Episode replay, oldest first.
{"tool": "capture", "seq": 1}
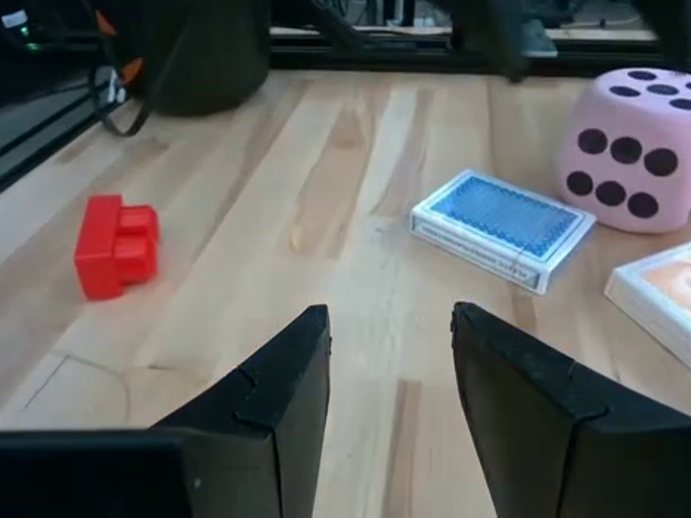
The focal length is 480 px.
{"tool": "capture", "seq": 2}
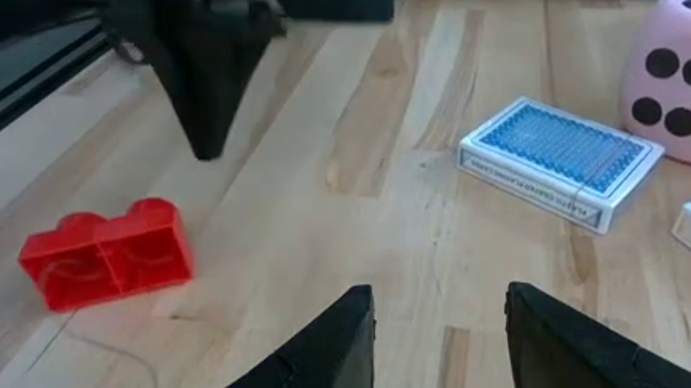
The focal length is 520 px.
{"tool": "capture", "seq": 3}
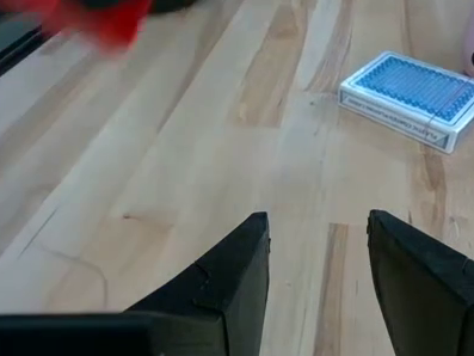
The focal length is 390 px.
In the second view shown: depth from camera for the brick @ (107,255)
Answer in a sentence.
From where the picture was taken, the brick @ (107,255) is about 22.2 centimetres away.
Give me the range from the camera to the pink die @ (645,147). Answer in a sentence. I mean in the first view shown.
The range from the camera to the pink die @ (645,147) is 26.5 centimetres.
